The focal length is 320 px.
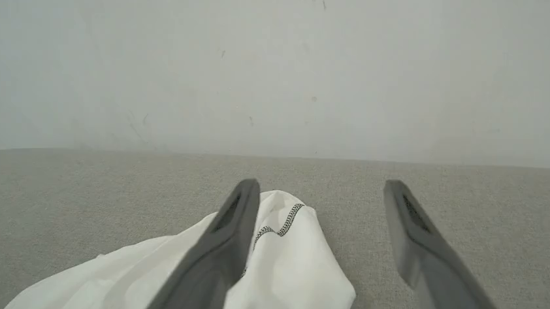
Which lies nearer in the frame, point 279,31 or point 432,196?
point 432,196

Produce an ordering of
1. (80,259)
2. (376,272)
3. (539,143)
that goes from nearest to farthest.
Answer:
(376,272)
(80,259)
(539,143)

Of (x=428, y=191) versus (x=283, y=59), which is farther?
(x=283, y=59)

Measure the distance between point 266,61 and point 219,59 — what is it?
0.268ft

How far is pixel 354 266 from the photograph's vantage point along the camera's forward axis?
0.28 meters

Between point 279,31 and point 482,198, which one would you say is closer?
point 482,198

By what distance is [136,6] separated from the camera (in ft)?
1.85

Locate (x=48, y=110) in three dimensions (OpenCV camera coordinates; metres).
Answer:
(-0.440, -0.084, 0.702)

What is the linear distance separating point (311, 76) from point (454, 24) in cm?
23.4

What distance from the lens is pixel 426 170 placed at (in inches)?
16.72

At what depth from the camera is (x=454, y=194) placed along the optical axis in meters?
0.37

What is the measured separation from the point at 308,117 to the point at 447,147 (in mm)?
256

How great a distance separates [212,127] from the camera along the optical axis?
25.01 inches

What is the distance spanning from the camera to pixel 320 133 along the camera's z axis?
0.59m

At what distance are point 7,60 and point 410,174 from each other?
2.447ft

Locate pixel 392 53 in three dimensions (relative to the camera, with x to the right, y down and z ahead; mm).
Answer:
(186, -162, 502)

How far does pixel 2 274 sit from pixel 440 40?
0.62 meters

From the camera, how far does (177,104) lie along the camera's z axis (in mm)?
630

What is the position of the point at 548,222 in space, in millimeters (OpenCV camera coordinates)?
(292, 72, 300)

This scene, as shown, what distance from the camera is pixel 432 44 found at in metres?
0.48

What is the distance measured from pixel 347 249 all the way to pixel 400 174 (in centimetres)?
16.3

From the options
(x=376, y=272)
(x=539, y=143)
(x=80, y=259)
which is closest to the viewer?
(x=376, y=272)

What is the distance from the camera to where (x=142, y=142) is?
0.68 meters
